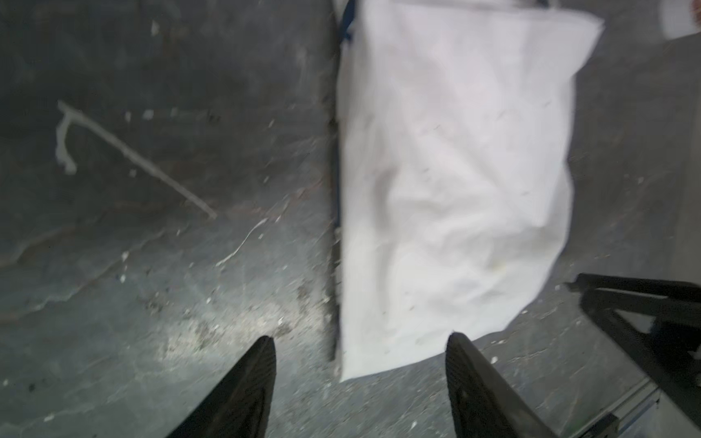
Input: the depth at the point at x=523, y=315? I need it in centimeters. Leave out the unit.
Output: 27.9
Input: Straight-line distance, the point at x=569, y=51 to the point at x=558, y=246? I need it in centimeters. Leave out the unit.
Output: 12.8
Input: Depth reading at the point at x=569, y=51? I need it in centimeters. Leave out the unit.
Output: 16.6
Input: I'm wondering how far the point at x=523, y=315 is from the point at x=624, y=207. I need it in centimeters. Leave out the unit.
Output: 22.8
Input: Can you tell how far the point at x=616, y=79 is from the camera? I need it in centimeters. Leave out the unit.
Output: 29.1
